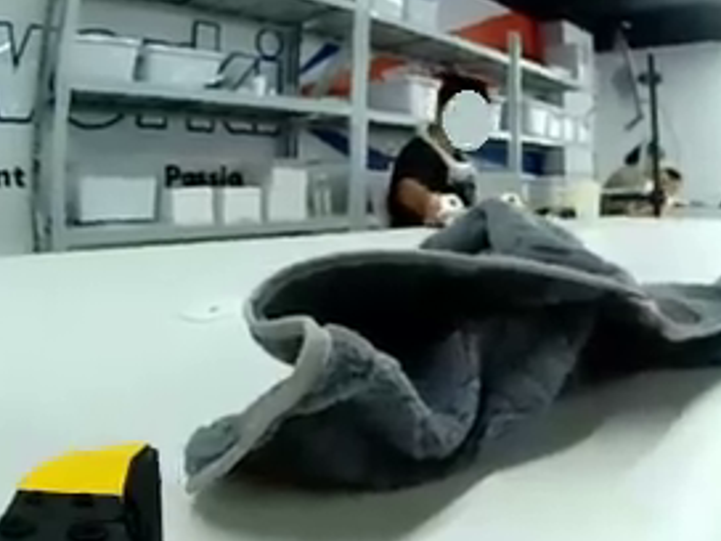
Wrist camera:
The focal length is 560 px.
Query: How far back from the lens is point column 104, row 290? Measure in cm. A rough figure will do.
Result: About 61 centimetres
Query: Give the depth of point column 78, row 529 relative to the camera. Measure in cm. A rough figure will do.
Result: About 8 centimetres
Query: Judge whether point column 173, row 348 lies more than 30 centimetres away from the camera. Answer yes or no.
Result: Yes
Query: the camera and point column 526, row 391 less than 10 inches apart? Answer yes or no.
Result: Yes
